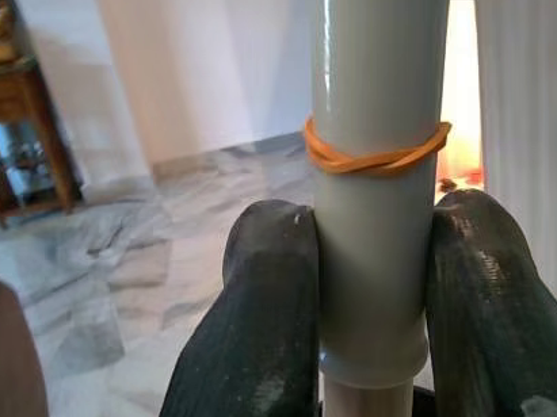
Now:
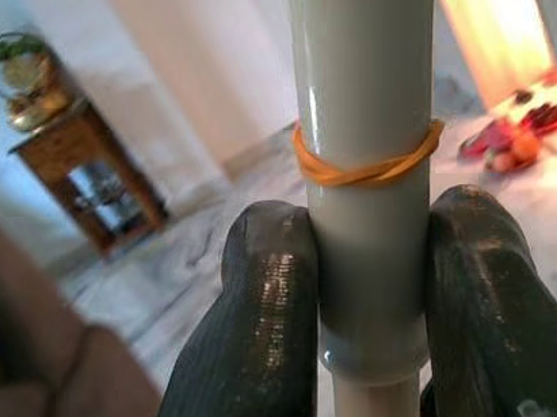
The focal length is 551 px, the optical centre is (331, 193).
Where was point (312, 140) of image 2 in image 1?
moved
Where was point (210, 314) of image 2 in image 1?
on the gripper
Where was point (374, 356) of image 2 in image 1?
on the gripper
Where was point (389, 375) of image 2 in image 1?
on the gripper
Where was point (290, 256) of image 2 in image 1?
on the gripper
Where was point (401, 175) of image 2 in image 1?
moved
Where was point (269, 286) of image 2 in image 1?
on the gripper
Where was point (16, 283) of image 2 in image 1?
out of view
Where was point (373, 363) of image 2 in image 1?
on the gripper
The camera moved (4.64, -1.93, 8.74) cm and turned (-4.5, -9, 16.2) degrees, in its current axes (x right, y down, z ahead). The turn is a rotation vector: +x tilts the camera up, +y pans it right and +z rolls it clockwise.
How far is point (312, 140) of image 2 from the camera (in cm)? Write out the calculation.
Same point in image 1: it moved, so can't triangulate
Depth ≈ 8.2 cm
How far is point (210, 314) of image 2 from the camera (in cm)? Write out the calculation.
Same point in image 1: it moves with the camera, so can't triangulate
Depth ≈ 7.3 cm
